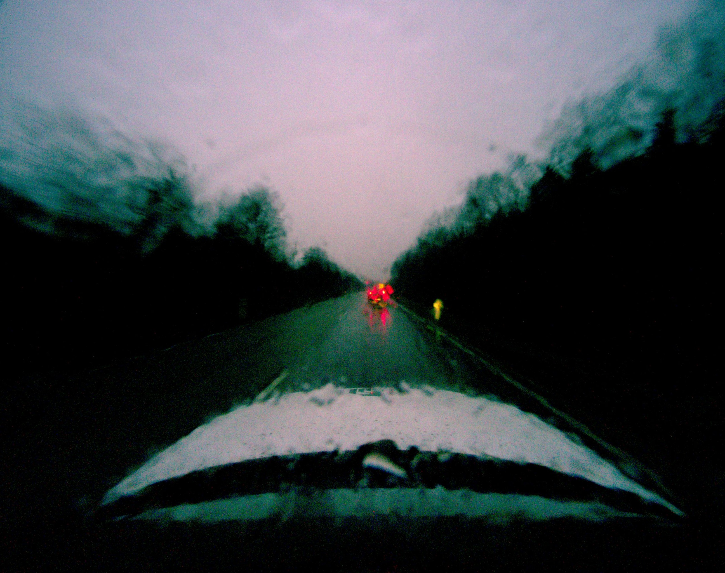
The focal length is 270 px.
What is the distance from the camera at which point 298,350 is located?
6746 mm

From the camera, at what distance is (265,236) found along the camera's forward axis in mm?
34740

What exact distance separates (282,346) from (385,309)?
16.1m

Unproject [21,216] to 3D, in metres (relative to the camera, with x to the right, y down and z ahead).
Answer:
(-10.52, -2.04, 8.24)

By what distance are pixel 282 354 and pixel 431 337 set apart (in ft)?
27.3

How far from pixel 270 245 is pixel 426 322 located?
80.9 ft

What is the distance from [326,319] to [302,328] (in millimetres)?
2568

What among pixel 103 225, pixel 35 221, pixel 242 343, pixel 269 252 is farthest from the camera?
pixel 269 252

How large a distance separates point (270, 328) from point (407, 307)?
38.0ft

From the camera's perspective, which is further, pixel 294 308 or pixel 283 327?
pixel 294 308

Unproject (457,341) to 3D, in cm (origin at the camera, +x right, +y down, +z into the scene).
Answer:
(250, 155, 756)

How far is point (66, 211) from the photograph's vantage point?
33.9 ft

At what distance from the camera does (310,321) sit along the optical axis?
1223 cm

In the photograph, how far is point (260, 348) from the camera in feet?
22.7

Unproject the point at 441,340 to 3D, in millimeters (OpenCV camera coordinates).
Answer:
(3465, 2590, 12778)

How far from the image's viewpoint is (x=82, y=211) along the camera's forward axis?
34.9 feet

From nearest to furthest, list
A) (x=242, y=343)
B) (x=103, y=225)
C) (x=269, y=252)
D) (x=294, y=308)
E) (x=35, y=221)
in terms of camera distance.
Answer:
(x=242, y=343)
(x=35, y=221)
(x=103, y=225)
(x=294, y=308)
(x=269, y=252)

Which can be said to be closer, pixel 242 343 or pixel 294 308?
pixel 242 343

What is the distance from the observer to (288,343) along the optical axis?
7.36 m

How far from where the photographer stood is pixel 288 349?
6.69 meters

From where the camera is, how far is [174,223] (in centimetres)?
1562

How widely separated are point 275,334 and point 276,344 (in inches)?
68.6
